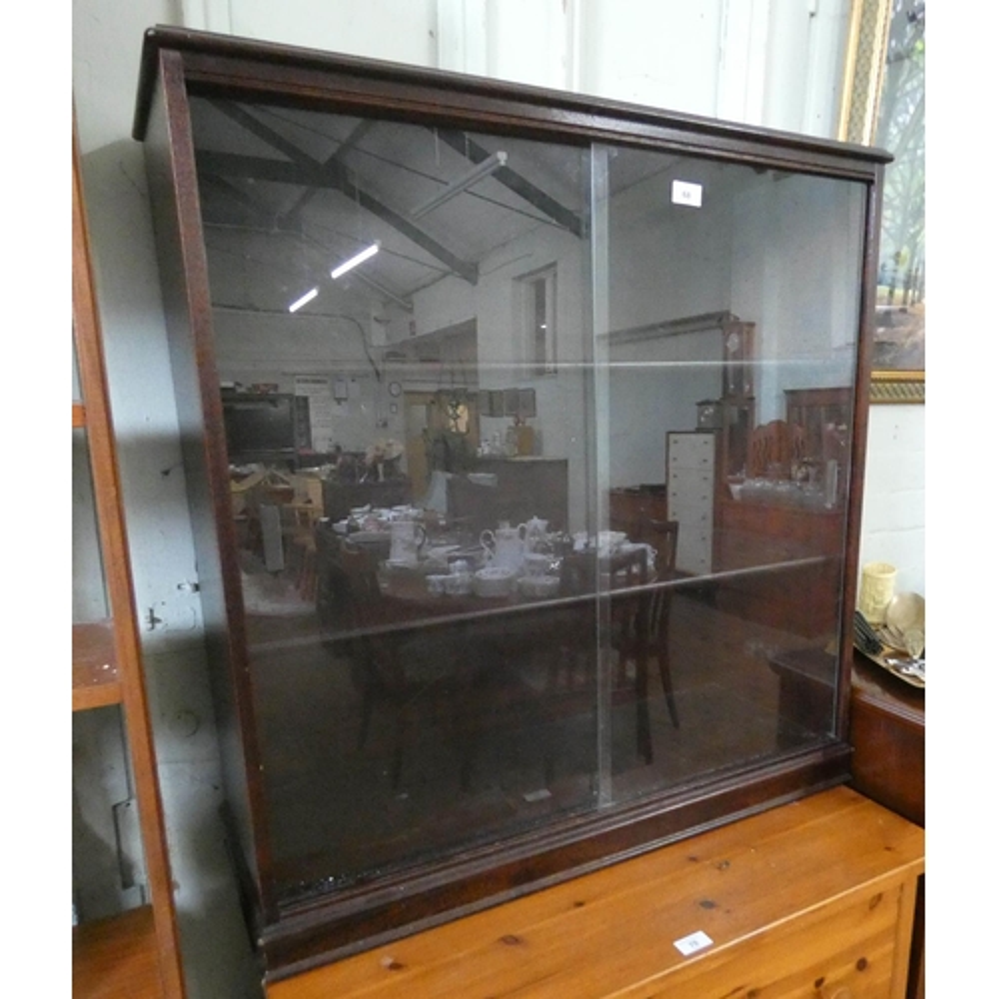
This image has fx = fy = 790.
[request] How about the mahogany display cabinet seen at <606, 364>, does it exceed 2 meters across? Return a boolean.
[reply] false
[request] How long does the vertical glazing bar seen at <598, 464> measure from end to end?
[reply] 0.761 meters
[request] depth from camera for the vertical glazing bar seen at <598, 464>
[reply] 0.925 meters
